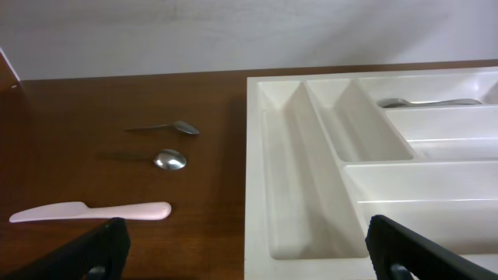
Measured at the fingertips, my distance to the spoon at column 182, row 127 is 32.0 centimeters.
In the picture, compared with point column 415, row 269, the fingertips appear higher.
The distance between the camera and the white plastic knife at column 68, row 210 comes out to 27.9 centimeters.
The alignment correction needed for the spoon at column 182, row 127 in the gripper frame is 10.5 centimeters to the left and 8.2 centimeters down.
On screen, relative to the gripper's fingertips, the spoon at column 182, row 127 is higher.
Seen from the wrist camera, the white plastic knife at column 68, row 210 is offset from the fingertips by 20.2 centimeters to the left.
